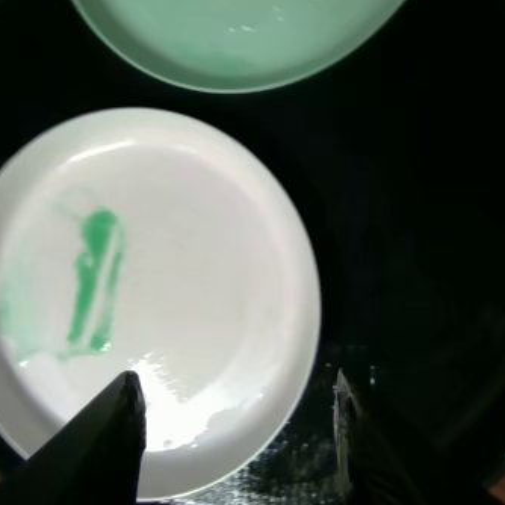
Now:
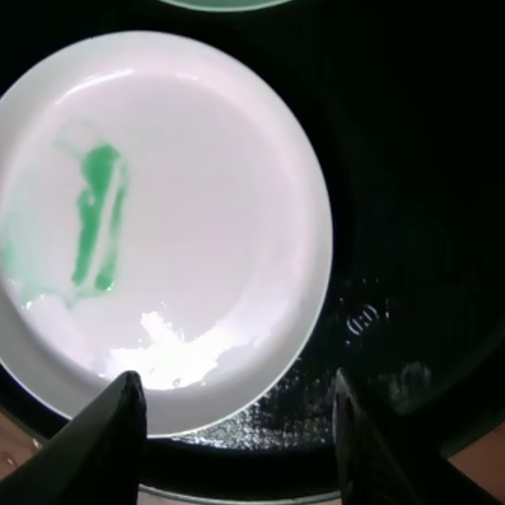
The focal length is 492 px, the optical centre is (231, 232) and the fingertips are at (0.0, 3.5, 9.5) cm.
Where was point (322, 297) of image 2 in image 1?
[311, 363]
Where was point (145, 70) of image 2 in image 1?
[145, 142]
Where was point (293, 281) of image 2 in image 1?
[282, 345]
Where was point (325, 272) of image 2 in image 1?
[314, 339]
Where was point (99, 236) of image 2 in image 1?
[95, 297]
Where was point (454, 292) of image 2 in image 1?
[437, 361]
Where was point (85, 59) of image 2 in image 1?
[87, 130]
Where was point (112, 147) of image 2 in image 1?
[111, 212]
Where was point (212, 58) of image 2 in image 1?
[209, 134]
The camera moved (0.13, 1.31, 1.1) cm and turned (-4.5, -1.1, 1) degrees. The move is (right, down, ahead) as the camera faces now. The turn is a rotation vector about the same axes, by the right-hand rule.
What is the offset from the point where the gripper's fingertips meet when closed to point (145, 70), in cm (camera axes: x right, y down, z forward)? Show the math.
Same point in image 1: (145, 142)
Lens distortion: small
Without the rotation = (145, 142) rotated by (4.5, 1.1, -1) degrees = (151, 103)
Disparity in y = 103 - 70 = 33 px
Pixels from centre = 103 - 232 = -129 px
Depth = (focal length * move down - pixels from centre * move ahead) / disparity = (492 * 1.31 - (-129) * 1.1) / 33 = (644.52 - (-141.9)) / 33 = 786.42 / 33 = 23.8 cm
Right of the camera = (x - centre x) * depth / focal length = (145 - 231) * 23.8 / 492 = -4.2 cm
Down from the camera = (y - centre y) * depth / focal length = (70 - 232) * 23.8 / 492 = -7.8 cm
From the fingertips = (right, down, depth) - fingertips = (-4.2, -7.8, 23.8) - (0.0, 3.5, 9.5) = (-4.2, -11.3, 14.3) cm
Between the fingers? no
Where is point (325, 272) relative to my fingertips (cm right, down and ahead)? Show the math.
Same point in image 1: (314, 339)
Lens distortion: small
Without the rotation = (314, 339) rotated by (4.5, 1.1, -1) degrees = (324, 298)
Disparity in y = 298 - 272 = 26 px
Pixels from centre = 298 - 232 = 66 px
Depth = (focal length * move down - pixels from centre * move ahead) / disparity = (492 * 1.31 - 66 * 1.1) / 26 = (644.52 - 72.6) / 26 = 571.92 / 26 = 22.0 cm
Right of the camera = (x - centre x) * depth / focal length = (325 - 231) * 22.0 / 492 = 4.2 cm
Down from the camera = (y - centre y) * depth / focal length = (272 - 232) * 22.0 / 492 = 1.8 cm
From the fingertips = (right, down, depth) - fingertips = (4.2, 1.8, 22.0) - (0.0, 3.5, 9.5) = (4.2, -1.7, 12.5) cm
Between the fingers? no
